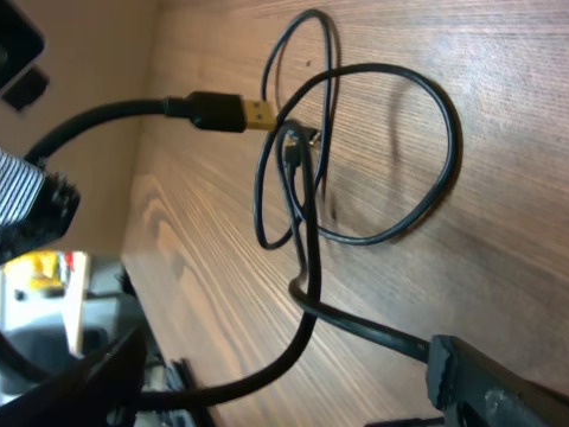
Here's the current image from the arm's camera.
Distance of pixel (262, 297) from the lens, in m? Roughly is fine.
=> 0.38
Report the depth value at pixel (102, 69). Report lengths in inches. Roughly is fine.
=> 28
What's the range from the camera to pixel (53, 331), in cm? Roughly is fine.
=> 226
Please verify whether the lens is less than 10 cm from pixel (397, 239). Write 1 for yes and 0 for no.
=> 0
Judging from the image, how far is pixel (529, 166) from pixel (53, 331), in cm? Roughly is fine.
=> 264
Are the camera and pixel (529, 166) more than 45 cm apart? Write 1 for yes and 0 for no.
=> 0
